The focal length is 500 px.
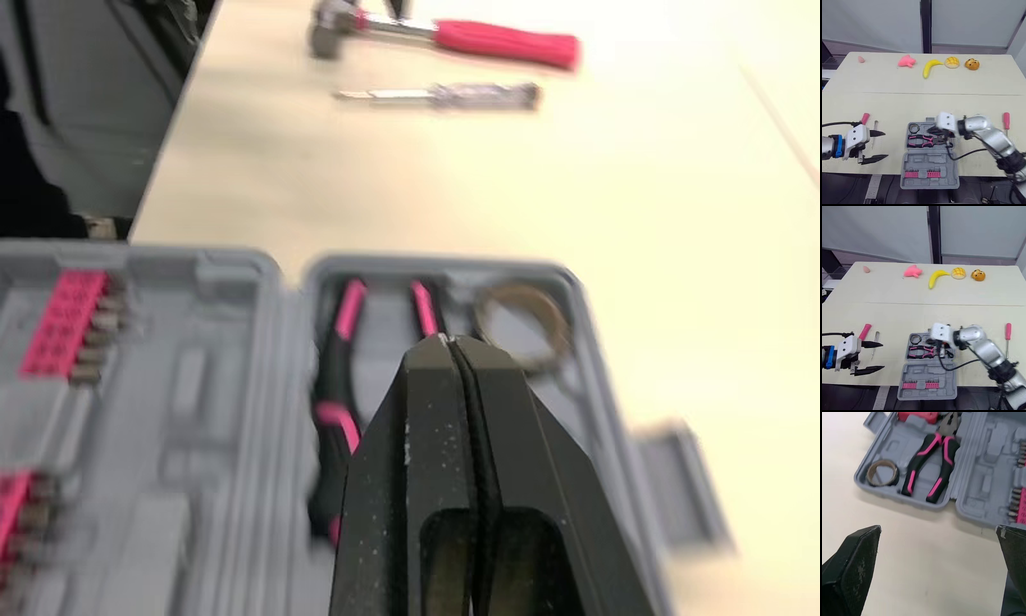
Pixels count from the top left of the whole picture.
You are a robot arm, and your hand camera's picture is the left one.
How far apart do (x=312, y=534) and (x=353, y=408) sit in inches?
1.66

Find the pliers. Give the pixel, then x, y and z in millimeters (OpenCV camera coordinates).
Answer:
[335, 397], at (-26, 30, 176)

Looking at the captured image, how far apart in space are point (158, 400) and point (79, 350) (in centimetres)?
3.3

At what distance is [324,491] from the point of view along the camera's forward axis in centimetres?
15.9

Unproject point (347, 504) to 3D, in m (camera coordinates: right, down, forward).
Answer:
(-0.007, 0.023, 0.060)

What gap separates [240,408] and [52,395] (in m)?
0.060

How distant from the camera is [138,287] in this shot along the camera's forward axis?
203 mm

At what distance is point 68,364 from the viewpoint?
172 mm

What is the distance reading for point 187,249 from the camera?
20.0 cm

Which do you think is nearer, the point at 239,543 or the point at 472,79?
the point at 239,543

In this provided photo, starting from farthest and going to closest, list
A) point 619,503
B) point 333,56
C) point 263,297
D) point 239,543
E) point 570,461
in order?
point 333,56
point 263,297
point 619,503
point 239,543
point 570,461

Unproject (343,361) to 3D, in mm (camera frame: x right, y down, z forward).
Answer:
(-25, 18, 185)

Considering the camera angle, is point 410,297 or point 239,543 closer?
point 239,543

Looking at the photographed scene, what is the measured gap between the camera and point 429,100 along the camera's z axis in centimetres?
30.9

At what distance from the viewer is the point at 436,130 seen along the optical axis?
0.294 meters

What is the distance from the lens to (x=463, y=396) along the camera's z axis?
0.072 m

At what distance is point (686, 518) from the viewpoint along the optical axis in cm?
15.6

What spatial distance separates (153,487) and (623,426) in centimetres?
16.3
